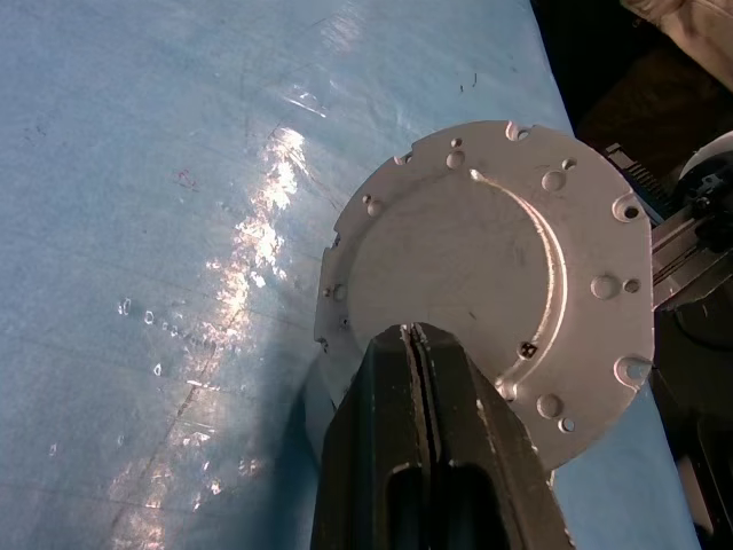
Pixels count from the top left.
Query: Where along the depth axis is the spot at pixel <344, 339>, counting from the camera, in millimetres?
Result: About 122 millimetres from the camera.
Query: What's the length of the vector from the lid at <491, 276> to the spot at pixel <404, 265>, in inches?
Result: Best guess: 0.9 inches.
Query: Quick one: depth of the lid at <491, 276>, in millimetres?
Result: Around 102 millimetres.
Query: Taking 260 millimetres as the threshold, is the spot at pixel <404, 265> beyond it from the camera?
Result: no
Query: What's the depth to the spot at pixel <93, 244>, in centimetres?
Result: It's roughly 16.1 centimetres from the lens.
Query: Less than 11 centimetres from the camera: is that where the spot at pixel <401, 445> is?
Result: yes
